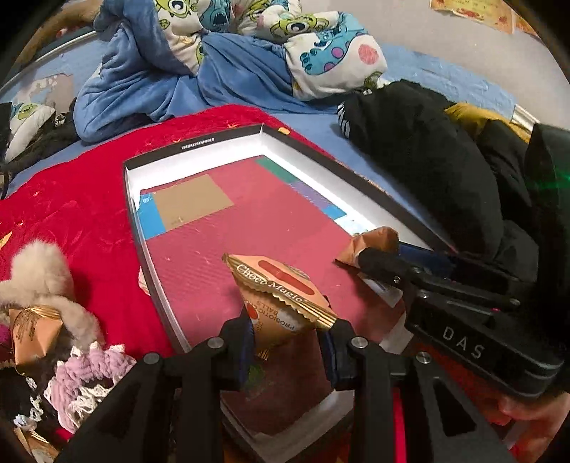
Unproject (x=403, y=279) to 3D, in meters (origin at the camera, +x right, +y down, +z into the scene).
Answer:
(0.067, 0.020, 0.110)

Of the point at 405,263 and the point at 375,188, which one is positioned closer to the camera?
the point at 405,263

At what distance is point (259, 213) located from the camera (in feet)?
0.666

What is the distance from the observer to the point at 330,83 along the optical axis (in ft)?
1.778

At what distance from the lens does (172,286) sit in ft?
0.457

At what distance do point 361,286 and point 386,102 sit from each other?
34.7 cm

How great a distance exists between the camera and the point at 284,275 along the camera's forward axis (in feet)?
0.323

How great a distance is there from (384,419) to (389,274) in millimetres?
93

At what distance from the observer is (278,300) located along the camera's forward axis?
0.289 ft

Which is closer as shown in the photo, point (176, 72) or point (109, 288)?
point (109, 288)

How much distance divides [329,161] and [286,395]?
23.2 cm

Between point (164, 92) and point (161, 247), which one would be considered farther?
point (164, 92)

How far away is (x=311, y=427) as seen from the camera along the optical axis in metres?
0.087

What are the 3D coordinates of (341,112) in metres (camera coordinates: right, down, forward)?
(0.130, -0.309, 0.433)

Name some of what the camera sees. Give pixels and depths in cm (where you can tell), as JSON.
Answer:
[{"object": "red blanket", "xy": [71, 214]}, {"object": "shallow black-rimmed box lid", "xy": [200, 144], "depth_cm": 25.5}, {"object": "blue quilt", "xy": [232, 64], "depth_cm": 48.9}, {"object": "orange pyramid-shaped snack packet", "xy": [281, 296], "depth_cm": 8.7}]

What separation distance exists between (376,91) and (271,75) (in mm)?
366

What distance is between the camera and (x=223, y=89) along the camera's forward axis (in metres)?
0.490

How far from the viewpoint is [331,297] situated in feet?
0.496
